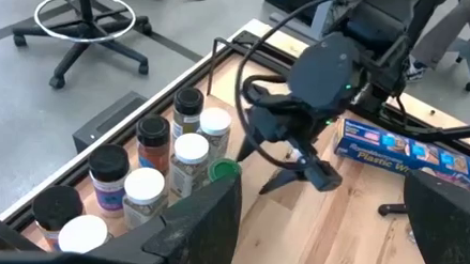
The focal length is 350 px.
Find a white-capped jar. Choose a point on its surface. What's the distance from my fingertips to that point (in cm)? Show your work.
Where the fingertips would meet: pixel (320, 186), depth ~ 11.0 cm
White-capped jar: pixel (143, 183), depth ~ 41.0 cm
Forward = object depth - fingertip depth = 41.0 - 11.0 = 30.0 cm
Right of the fingertips ~ -18.1 cm
Down from the fingertips ~ 4.9 cm
Total distance = sqrt(forward**2 + right**2 + down**2) = sqrt(30.0**2 + (-18.1)**2 + 4.9**2) = 35.4 cm
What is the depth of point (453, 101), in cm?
248.7
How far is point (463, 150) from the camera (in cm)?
83.0
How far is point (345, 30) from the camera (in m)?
0.415
